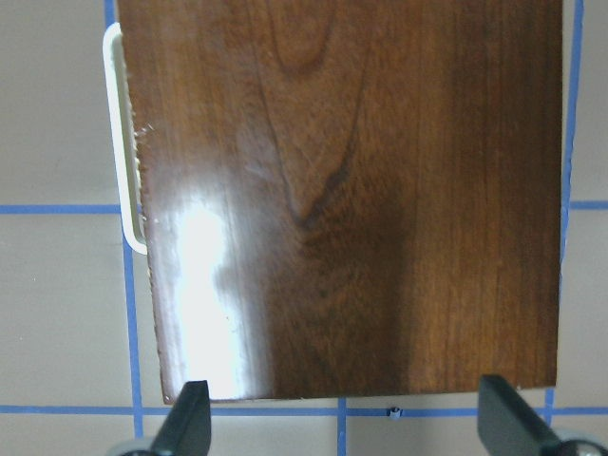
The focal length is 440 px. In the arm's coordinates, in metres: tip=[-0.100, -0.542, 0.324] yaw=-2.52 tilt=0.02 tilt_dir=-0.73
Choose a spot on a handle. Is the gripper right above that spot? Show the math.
Handle: at (121, 123)
Where the gripper would land: (328, 302)
Gap right in the picture ≈ -0.159 m
Gap up in the picture ≈ 0.127 m
Picture right, in the arm's axes = (cos(yaw), sin(yaw)) = (cos(-2.52), sin(-2.52)) = (-0.813, -0.582)
Picture up, in the arm's axes = (-sin(yaw), cos(yaw)) = (0.582, -0.813)
Move = gap right * picture right + gap up * picture up = -0.159 * (-0.813, -0.582) + 0.127 * (0.582, -0.813) = (0.203, -0.011) m
Goal = tip + move = (-0.100, -0.542) + (0.203, -0.011) = (0.103, -0.553) m
Length of the move = sqrt(0.203^2 + (-0.011)^2) = 0.203 m
Lined up (within 0.02 m)? 0.203 >= 0.02, so no
